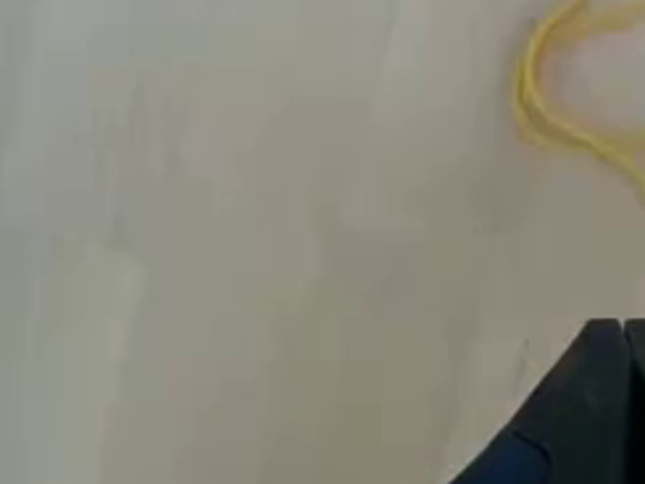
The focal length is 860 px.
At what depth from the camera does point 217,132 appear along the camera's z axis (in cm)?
24.2

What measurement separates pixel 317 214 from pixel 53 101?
78mm

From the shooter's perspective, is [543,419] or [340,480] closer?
[543,419]

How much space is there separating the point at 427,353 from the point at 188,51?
0.343 ft

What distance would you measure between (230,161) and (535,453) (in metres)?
0.183

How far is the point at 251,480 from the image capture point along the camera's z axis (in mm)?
257

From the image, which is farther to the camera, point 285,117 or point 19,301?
point 19,301

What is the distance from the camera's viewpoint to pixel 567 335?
0.228 metres

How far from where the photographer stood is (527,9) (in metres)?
0.216

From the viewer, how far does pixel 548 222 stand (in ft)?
0.735

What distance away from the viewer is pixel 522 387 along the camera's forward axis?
0.233 m

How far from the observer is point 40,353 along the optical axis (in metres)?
0.265

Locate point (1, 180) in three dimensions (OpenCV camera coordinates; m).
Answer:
(-0.086, -0.017, 0.259)

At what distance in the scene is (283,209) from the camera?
0.241m

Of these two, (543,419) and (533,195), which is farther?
(533,195)

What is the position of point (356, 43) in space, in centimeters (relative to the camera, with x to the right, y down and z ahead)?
(1.0, -5.3, 22.9)

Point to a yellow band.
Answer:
(530,69)
